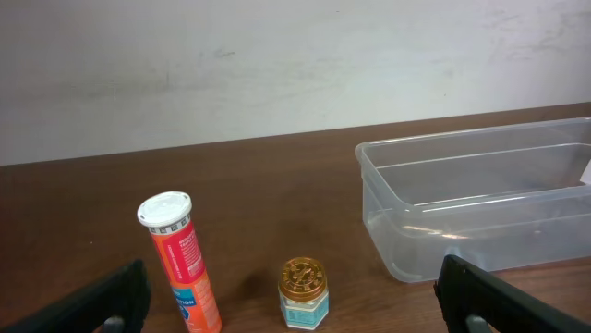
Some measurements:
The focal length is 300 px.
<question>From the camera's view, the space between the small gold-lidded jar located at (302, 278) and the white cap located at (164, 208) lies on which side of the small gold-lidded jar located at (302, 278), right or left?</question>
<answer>Left.</answer>
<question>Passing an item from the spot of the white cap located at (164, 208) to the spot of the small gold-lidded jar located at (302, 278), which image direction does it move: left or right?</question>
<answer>Right.</answer>
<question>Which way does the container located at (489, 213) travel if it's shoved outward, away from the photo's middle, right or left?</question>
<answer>Right.</answer>
